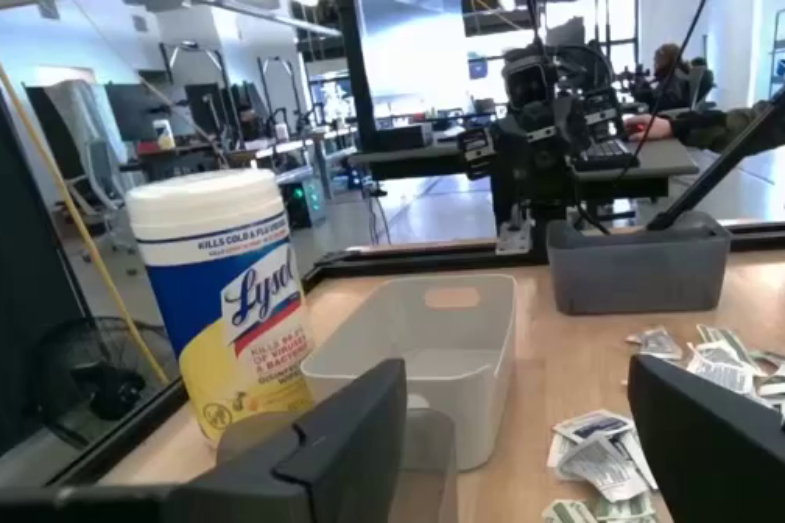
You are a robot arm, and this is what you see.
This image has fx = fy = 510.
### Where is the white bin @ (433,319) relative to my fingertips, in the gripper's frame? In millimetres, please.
It's 45 mm to the left, 153 mm down and 375 mm forward in the gripper's frame.

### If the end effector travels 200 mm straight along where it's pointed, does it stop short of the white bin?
Yes.

